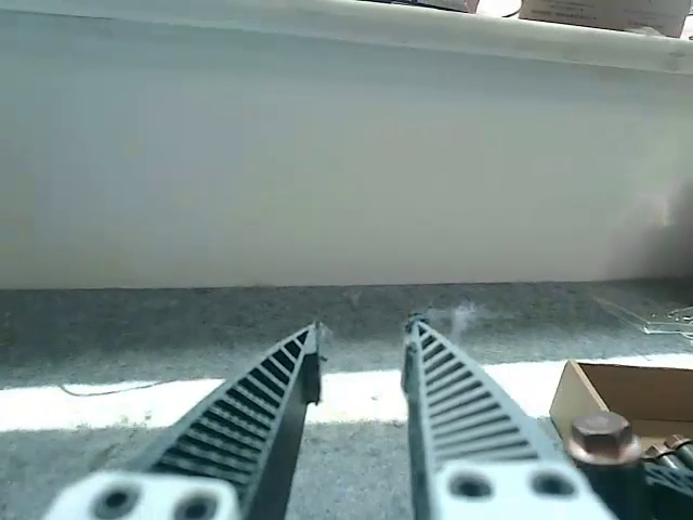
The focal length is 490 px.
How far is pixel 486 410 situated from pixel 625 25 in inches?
21.18

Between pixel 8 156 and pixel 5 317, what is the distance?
0.136 metres

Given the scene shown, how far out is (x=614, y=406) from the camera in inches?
14.19

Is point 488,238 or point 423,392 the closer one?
point 423,392

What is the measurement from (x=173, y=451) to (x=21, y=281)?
0.462m

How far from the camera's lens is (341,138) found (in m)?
0.455

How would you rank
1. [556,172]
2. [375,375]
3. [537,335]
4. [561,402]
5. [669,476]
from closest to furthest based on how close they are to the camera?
[669,476] → [561,402] → [375,375] → [537,335] → [556,172]

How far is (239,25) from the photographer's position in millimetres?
376

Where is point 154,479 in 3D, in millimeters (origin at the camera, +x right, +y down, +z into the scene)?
(-30, 34, 75)

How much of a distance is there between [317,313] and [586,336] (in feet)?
0.849

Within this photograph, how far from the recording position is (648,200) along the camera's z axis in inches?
21.73

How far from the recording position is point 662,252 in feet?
1.931

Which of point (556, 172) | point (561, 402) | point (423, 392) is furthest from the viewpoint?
point (556, 172)

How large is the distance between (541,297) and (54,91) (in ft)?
1.654

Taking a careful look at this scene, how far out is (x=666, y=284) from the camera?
594mm

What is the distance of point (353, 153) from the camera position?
464 millimetres

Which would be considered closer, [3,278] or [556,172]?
[3,278]

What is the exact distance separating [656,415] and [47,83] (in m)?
0.538

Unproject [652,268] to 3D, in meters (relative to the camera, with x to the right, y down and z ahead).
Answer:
(0.372, 0.009, 0.596)

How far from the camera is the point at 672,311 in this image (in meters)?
0.533

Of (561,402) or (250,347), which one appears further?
(250,347)

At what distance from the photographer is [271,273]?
50.0 cm

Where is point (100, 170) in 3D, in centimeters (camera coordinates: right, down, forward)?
(-21.5, -7.8, 42.8)
